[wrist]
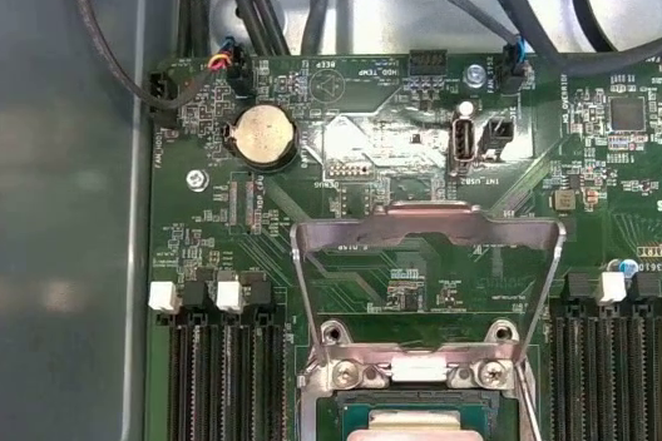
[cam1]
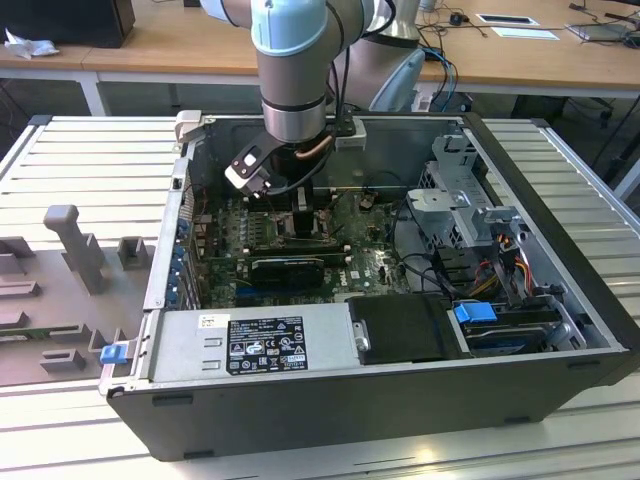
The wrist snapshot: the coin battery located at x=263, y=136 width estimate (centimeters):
2.1
